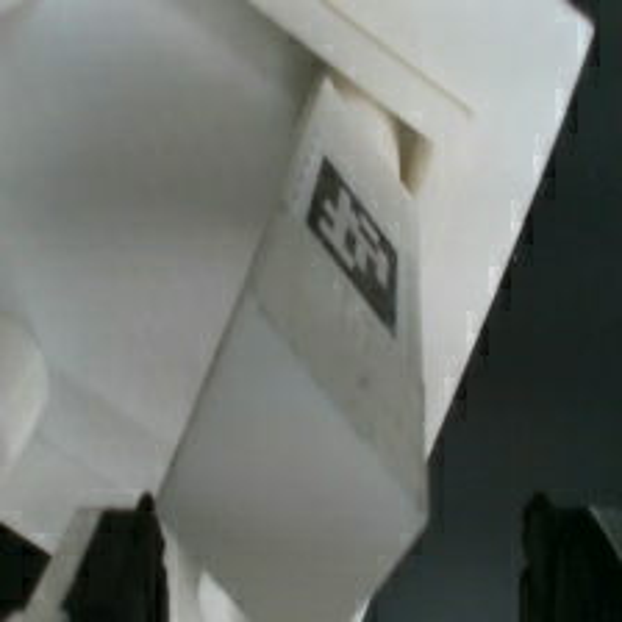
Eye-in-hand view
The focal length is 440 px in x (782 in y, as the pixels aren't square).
[INFO] depth to the point at (x=503, y=256): 11.9 cm
[INFO] the point at (x=156, y=273) depth: 16.8 cm
[INFO] closer one (the point at (x=12, y=159), the point at (x=412, y=220)): The point at (x=412, y=220)
[INFO] nearer the camera, the point at (x=370, y=570) or the point at (x=548, y=387): The point at (x=370, y=570)
[INFO] the point at (x=204, y=54) distance from viewpoint: 14.1 cm
